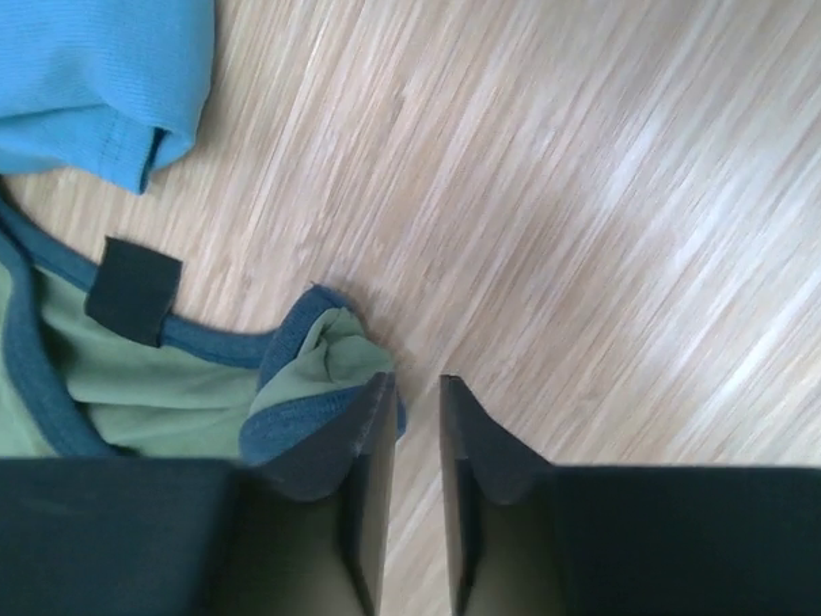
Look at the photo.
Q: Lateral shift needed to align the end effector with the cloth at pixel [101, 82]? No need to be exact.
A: 10 cm left
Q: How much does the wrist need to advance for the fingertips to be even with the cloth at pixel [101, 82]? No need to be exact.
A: 9 cm
